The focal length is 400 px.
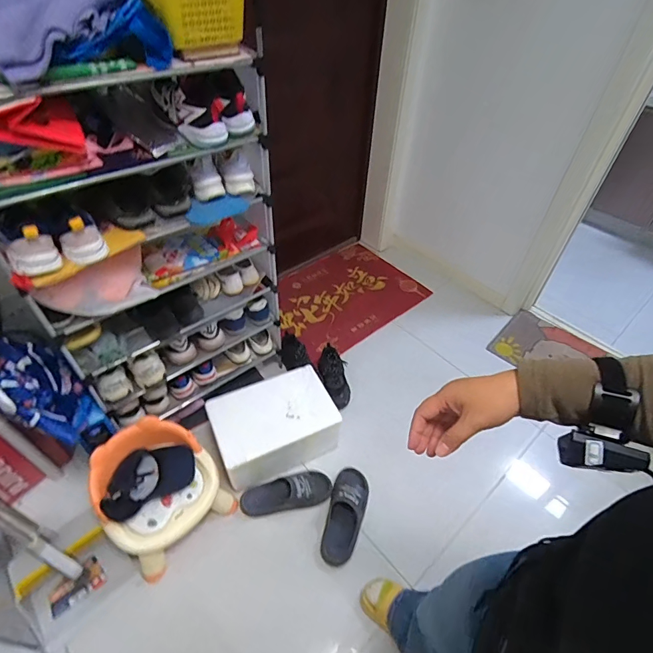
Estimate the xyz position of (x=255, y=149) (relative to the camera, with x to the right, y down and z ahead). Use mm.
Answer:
(-185, -462, 1040)

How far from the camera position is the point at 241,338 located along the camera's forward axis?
147.2cm

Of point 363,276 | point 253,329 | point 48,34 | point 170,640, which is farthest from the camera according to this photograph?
point 363,276

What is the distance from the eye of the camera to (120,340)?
1163 mm

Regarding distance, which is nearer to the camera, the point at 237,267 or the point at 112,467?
the point at 112,467

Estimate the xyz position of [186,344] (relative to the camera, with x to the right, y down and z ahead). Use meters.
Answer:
(-0.466, 0.059, 1.326)

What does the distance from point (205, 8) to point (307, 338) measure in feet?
4.035

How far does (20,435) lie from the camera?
3.786 ft

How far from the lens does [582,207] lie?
6.572 ft

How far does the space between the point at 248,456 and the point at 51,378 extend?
0.622 meters

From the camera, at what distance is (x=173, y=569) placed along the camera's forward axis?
117.7cm

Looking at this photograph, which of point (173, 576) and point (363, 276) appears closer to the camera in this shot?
point (173, 576)

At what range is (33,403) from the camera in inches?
39.50

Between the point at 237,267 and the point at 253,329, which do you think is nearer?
the point at 237,267

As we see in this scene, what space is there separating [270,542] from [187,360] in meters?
0.643

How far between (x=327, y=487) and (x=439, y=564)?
40.7 centimetres

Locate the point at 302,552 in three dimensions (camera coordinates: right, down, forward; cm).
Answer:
(-7.5, 69.6, 122.5)

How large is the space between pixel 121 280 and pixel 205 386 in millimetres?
595

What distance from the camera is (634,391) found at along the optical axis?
14.48 inches

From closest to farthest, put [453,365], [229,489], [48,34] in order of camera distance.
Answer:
[48,34] → [229,489] → [453,365]

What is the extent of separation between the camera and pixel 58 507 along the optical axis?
4.406ft

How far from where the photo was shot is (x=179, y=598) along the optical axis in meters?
1.155

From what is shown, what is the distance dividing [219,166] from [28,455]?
3.395ft
